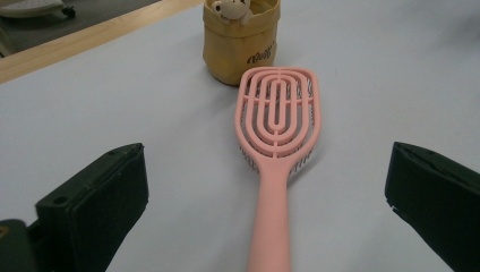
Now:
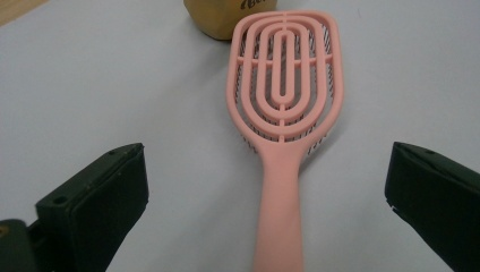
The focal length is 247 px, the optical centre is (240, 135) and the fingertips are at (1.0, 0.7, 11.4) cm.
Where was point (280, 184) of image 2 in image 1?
[273, 188]
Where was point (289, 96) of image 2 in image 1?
[281, 125]
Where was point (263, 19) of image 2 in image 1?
[263, 71]
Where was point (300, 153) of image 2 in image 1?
[289, 167]
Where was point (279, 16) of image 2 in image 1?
[275, 70]
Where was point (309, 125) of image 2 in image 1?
[296, 146]
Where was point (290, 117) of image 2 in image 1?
[282, 139]
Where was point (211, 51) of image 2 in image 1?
[221, 92]
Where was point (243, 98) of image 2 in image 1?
[247, 124]
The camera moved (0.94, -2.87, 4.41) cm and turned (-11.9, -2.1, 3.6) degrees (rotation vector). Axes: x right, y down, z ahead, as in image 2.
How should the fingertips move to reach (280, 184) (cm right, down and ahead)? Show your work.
Match in image 1: (273, 188)
Lens distortion: small
Corrected for the turn = (273, 188) rotated by (11.9, 2.1, -3.6) degrees = (283, 134)
Parallax in y = 134 - 184 = -50 px
Pixels from centre = 134 - 135 = -1 px
Depth = (focal length × move down - pixels from centre × move ahead) / parallax = (247 × (-2.87) - (-1) × 4.41) / (-50) = (-708.89 - (-4.41)) / (-50) = -704.48 / (-50) = 14.1 cm
Right of the camera = (x - centre x) × depth / focal length = (280 - 240) × 14.1 / 247 = 2.3 cm
Down from the camera = (y - centre y) × depth / focal length = (184 - 135) × 14.1 / 247 = 2.8 cm
Offset = (right, down, depth) - fingertips = (2.3, 2.8, 14.1) - (1.0, 0.7, 11.4) = (1.3, 2.1, 2.7) cm
Would closing now pinch that exact spot? no
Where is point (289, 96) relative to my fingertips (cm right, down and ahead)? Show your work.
Match in image 1: (281, 125)
Lens distortion: small
Corrected for the turn = (281, 125) rotated by (11.9, 2.1, -3.6) degrees = (289, 69)
Parallax in y = 69 - 96 = -27 px
Pixels from centre = 69 - 135 = -66 px
Depth = (focal length × move down - pixels from centre × move ahead) / parallax = (247 × (-2.87) - (-66) × 4.41) / (-27) = (-708.89 - (-291.06)) / (-27) = -417.83 / (-27) = 15.5 cm
Right of the camera = (x - centre x) × depth / focal length = (289 - 240) × 15.5 / 247 = 3.1 cm
Down from the camera = (y - centre y) × depth / focal length = (96 - 135) × 15.5 / 247 = -2.4 cm
Offset = (right, down, depth) - fingertips = (3.1, -2.4, 15.5) - (1.0, 0.7, 11.4) = (2.1, -3.1, 4.1) cm
Would closing now pinch that exact spot? no
